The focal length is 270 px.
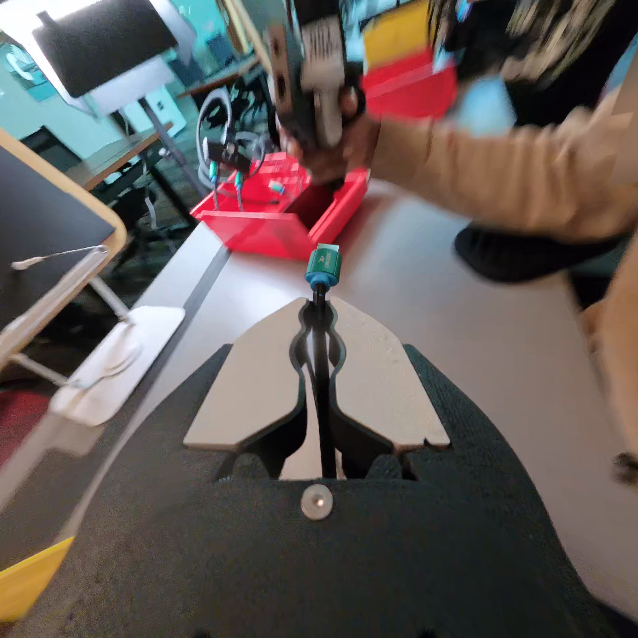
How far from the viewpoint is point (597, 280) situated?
34.5cm

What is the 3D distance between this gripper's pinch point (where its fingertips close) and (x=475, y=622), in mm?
121

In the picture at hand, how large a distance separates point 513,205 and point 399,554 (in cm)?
38.3

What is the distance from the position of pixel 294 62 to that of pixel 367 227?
335mm

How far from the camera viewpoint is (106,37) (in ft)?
1.227

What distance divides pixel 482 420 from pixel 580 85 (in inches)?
43.99

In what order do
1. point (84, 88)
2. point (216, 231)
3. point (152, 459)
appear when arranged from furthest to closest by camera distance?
point (216, 231)
point (84, 88)
point (152, 459)

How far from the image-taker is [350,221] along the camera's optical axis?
21.10 inches

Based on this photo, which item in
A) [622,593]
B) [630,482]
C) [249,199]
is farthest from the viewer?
[249,199]

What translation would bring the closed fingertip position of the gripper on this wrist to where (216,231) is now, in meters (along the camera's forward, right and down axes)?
(0.426, -0.219, -0.177)

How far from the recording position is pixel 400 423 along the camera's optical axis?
6.9 centimetres

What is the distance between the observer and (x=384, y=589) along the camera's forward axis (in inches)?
1.58

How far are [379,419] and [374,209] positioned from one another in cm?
53.6

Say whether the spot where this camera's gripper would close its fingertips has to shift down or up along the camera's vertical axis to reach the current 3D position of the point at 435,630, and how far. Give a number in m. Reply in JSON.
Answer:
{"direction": "down", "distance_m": 0.052}

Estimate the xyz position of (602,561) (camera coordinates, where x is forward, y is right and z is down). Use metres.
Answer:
(0.190, 0.201, 0.172)

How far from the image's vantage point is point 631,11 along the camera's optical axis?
1.975ft

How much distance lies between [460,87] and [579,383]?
866 mm

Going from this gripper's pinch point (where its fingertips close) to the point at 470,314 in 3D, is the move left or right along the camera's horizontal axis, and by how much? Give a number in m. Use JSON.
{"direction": "right", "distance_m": 0.190}

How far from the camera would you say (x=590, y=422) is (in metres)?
0.238

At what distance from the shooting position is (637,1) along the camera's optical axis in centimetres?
59.0

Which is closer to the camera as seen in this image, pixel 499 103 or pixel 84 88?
pixel 84 88

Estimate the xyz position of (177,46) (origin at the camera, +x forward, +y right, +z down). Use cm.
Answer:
(40.9, -21.6, -41.7)

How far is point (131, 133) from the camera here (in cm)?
407.9

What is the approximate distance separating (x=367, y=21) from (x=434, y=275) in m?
2.501

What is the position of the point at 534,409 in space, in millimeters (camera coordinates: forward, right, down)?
(256, 206, 87)

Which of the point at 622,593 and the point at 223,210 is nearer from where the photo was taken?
the point at 622,593

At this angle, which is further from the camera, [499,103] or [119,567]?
[499,103]
